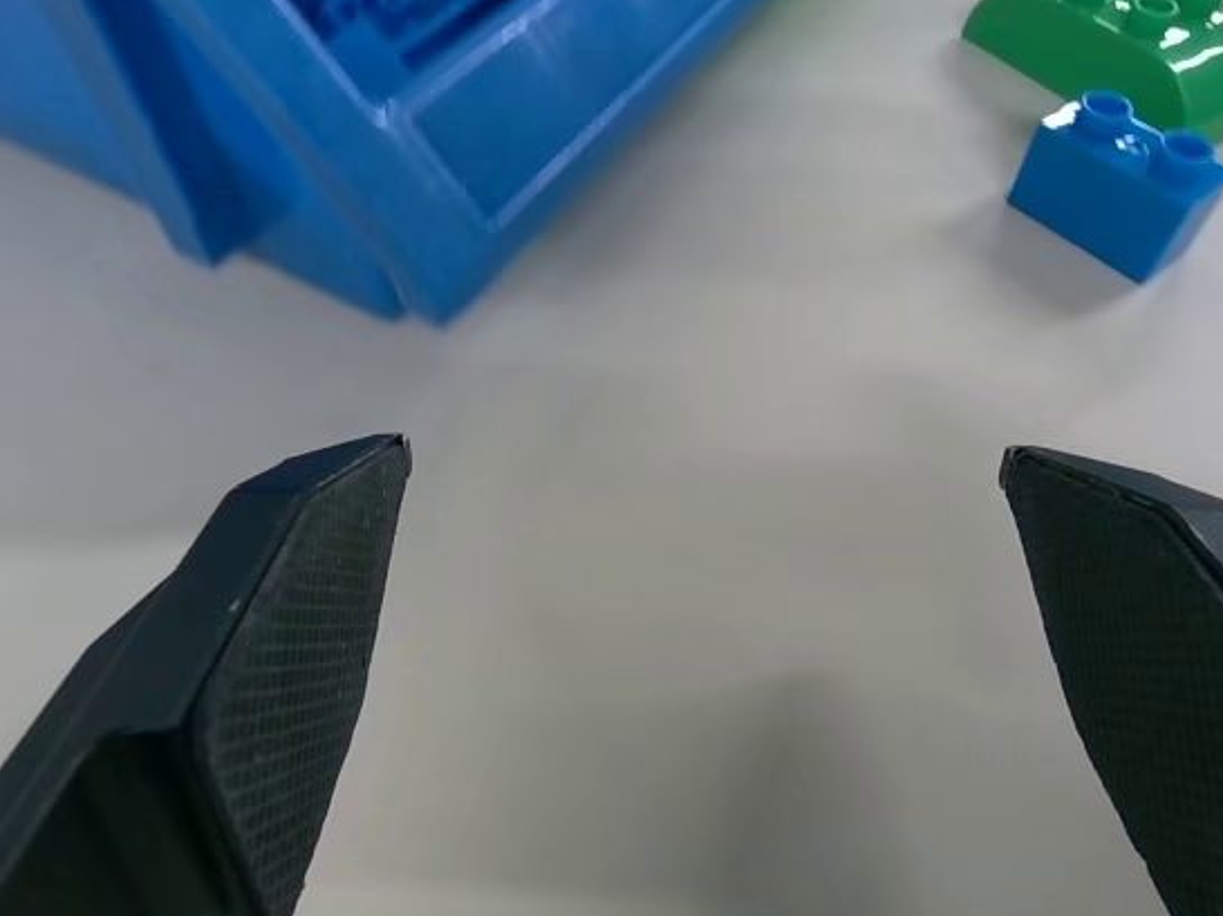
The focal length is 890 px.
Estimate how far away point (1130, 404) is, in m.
0.15
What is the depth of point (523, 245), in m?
0.14
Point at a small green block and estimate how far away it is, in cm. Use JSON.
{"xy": [1105, 21], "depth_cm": 18.8}
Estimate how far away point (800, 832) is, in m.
0.10
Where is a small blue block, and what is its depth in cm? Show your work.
Position in the image: (1125, 189)
Opposite edges: (1040, 129), (1198, 227)
Size in pixels = sqrt((1198 - 1040)**2 + (227 - 129)**2) = 186 px
True size ~ 3.3 cm
Depth = focal length * true size / size in pixels = 890 * 3.3 / 186 = 15.8 cm
